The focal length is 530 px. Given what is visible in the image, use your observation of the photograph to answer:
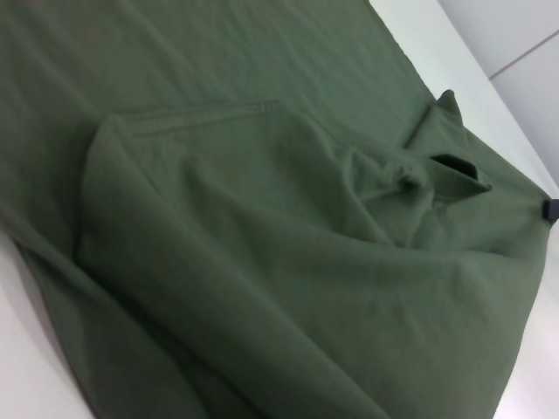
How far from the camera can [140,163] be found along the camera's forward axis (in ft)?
0.78

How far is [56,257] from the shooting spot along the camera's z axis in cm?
18.9

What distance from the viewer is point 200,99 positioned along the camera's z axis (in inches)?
11.61

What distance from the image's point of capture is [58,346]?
17.8cm

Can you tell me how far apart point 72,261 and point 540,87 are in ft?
2.83

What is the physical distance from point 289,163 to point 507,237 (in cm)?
30.8

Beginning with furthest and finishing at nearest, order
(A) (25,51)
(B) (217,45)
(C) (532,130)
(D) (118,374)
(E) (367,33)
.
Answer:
1. (C) (532,130)
2. (E) (367,33)
3. (B) (217,45)
4. (A) (25,51)
5. (D) (118,374)

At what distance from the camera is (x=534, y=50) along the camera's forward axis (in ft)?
2.81

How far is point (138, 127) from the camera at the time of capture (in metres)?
0.25

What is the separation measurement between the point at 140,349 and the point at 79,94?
0.374 feet

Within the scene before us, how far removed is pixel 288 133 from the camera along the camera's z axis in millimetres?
340

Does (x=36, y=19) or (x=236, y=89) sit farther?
(x=236, y=89)

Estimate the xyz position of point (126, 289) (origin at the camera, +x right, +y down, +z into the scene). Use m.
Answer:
(-0.058, 0.030, 0.210)

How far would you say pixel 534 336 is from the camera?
1.524 ft

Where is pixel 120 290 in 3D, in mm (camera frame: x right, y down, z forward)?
(-60, 30, 208)

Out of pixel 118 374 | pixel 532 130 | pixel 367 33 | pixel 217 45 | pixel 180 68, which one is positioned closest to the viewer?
pixel 118 374

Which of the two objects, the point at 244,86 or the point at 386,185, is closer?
the point at 244,86

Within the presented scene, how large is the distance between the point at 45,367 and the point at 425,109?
0.48 metres

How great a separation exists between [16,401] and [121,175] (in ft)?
0.30

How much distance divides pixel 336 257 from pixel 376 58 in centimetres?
29.6

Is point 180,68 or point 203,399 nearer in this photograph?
point 203,399

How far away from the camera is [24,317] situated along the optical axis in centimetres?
17.4

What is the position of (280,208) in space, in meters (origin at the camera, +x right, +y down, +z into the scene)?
(0.004, -0.003, 0.298)
